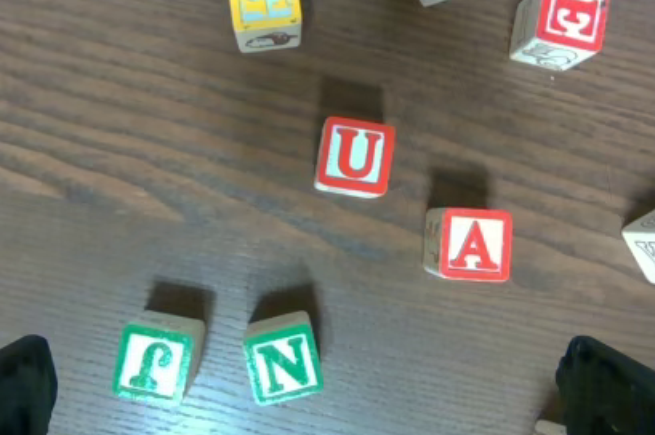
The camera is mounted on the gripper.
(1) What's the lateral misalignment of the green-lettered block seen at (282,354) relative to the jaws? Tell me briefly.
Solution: Should be 0.7 centimetres left.
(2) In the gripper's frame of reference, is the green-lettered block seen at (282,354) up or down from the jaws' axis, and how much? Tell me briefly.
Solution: The gripper should go 8.6 centimetres down.
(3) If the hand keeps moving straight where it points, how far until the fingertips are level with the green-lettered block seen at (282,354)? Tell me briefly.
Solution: 9.2 centimetres in the pointing direction.
